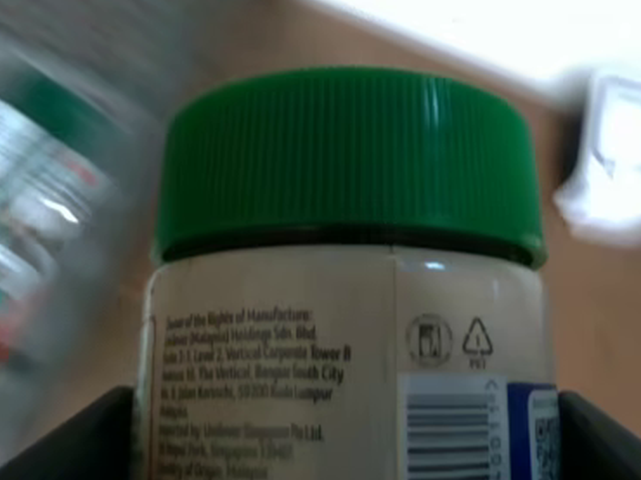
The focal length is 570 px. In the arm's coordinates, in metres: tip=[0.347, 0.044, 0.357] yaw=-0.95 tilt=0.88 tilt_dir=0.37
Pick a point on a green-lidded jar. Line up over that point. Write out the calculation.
Green-lidded jar: at (347, 385)
Spot straight below the gripper: (340, 423)
Gap right in the picture ≈ -0.008 m
Gap up in the picture ≈ 0.002 m
Picture right, in the arm's axes = (cos(yaw), sin(yaw)) = (cos(-0.95), sin(-0.95)) = (0.582, -0.813)
Picture up, in the arm's axes = (-sin(yaw), cos(yaw)) = (0.813, 0.582)
Move = gap right · picture right + gap up · picture up = -0.008 · (0.582, -0.813) + 0.002 · (0.813, 0.582) = (-0.003, 0.008) m
Goal = tip + move = (0.347, 0.044) + (-0.003, 0.008) = (0.344, 0.052) m
Distance to move = √((-0.003)² + 0.008²) = 0.009 m
Already lined up (within 0.02 m)? 0.009 < 0.02, so yes
